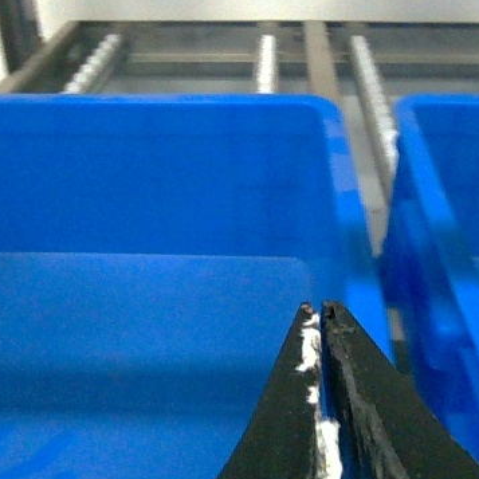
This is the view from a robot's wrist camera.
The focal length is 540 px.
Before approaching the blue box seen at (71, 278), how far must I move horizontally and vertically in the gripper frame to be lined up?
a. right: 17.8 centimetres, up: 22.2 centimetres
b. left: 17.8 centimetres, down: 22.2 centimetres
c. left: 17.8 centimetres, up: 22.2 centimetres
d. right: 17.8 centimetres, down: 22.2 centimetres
b
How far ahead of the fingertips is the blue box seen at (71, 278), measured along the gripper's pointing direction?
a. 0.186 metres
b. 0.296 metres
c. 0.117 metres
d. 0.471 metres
b
